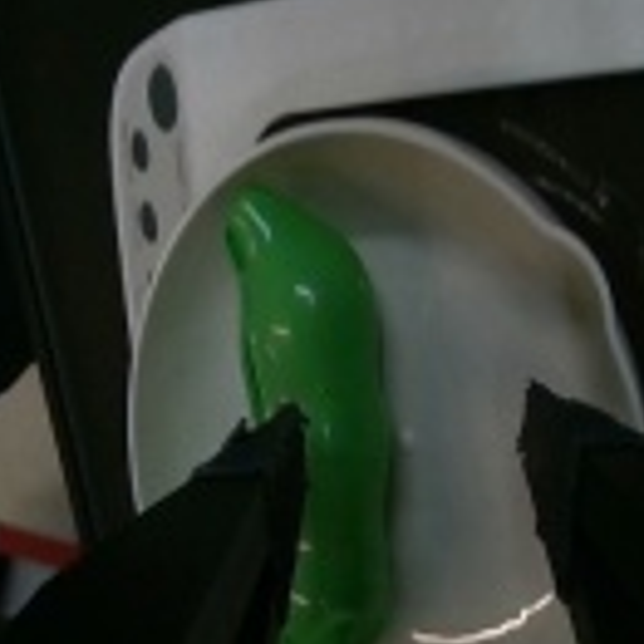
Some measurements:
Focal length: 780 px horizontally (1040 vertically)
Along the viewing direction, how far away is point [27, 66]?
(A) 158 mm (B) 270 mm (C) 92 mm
B
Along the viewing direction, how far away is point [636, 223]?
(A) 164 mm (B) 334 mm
A
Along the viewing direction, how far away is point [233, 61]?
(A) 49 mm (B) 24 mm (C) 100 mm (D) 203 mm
D
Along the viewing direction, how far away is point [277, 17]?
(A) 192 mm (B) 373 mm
A
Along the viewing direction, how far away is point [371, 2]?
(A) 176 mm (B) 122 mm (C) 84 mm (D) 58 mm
A
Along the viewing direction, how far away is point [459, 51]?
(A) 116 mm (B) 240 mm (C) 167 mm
C
